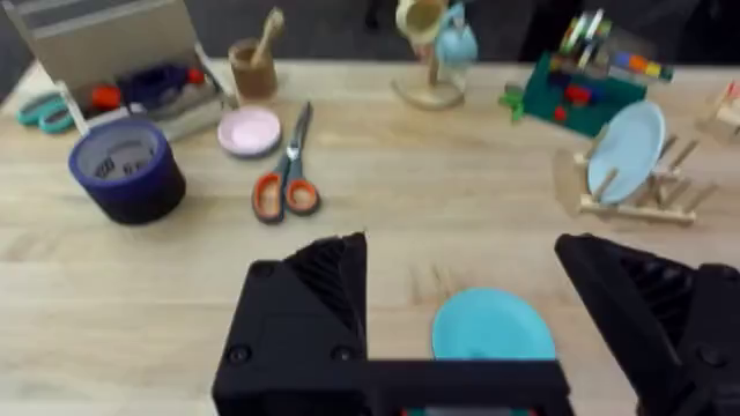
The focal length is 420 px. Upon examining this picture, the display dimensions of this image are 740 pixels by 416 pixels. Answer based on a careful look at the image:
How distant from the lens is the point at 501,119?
0.59m

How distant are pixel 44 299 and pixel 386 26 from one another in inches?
85.85

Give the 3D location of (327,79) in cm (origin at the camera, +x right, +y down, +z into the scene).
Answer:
(-5.9, -20.2, 63.8)

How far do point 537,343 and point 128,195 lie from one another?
1.418ft

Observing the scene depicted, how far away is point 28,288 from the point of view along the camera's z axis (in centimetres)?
42.9

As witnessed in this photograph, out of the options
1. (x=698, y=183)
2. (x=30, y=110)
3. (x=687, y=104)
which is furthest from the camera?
(x=687, y=104)

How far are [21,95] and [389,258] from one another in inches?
22.78

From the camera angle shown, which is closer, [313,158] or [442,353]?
[442,353]

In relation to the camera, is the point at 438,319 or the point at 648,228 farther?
the point at 648,228

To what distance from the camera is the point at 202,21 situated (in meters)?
1.97

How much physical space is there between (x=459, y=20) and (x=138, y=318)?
485mm

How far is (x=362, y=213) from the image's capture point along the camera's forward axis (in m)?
0.49

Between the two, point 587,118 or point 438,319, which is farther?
point 587,118

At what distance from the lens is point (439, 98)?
0.60 meters

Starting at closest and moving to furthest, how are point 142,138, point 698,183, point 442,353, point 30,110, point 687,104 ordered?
1. point 442,353
2. point 142,138
3. point 698,183
4. point 30,110
5. point 687,104

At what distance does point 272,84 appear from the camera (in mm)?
604

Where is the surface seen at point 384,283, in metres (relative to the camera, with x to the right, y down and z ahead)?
(0.019, 0.075, 0.440)

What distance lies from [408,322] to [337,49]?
1.98 m

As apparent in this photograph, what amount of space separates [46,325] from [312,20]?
2205 mm

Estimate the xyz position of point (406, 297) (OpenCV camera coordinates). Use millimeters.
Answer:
(41, 87, 431)

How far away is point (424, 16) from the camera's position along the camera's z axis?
1.682ft

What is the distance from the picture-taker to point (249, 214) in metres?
0.49

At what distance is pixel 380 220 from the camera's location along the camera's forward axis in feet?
1.60
